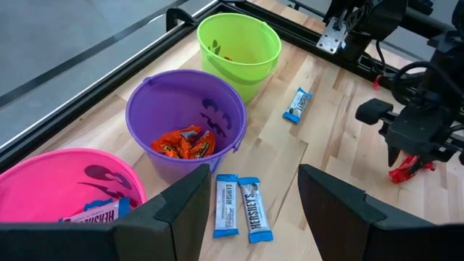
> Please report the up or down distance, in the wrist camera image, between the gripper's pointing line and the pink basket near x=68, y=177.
8.1cm down
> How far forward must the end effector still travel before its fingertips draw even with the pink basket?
13.0cm
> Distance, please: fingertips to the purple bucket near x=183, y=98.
27.8cm
